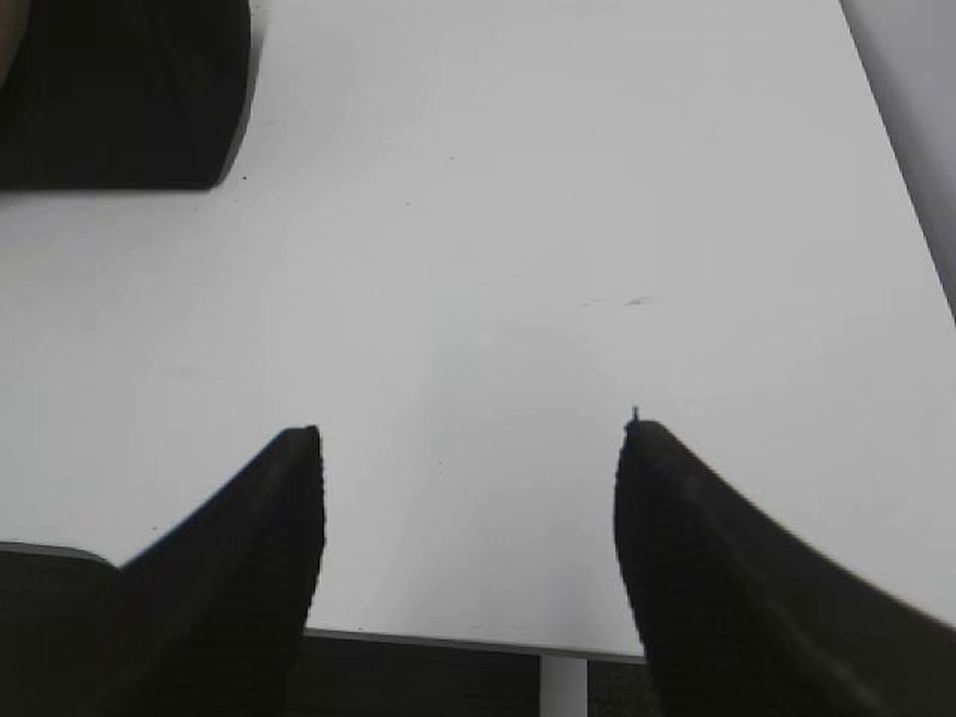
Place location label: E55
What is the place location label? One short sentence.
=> The place location label is E55.
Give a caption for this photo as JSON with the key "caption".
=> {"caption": "Two dark gripper fingers over a mostly bare white tabletop"}
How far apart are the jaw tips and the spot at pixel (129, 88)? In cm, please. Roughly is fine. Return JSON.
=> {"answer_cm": 33}
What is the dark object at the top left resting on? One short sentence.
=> The dark object is on the white tabletop.
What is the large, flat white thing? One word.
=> Table
